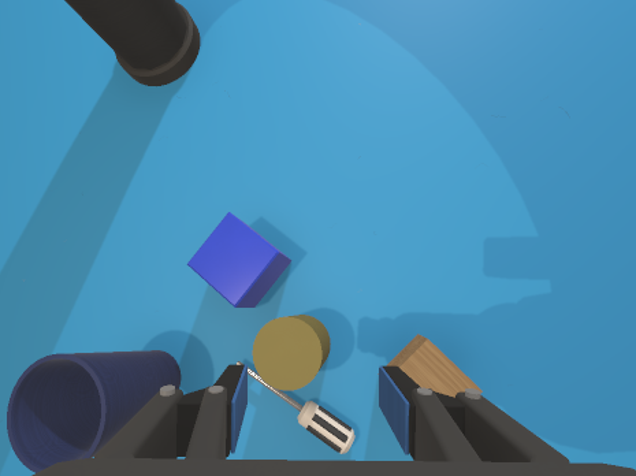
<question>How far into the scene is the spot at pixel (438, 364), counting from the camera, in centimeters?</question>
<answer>about 24.7 centimeters</answer>
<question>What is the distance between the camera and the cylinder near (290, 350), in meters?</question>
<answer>about 0.238 meters</answer>
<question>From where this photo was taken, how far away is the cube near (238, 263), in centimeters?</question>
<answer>about 26.8 centimeters</answer>
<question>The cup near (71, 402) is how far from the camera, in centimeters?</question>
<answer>about 24.8 centimeters</answer>
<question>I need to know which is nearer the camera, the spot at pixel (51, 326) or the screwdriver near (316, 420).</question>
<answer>the screwdriver near (316, 420)</answer>
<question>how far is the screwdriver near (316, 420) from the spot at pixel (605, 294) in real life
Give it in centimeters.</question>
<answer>about 23.7 centimeters</answer>
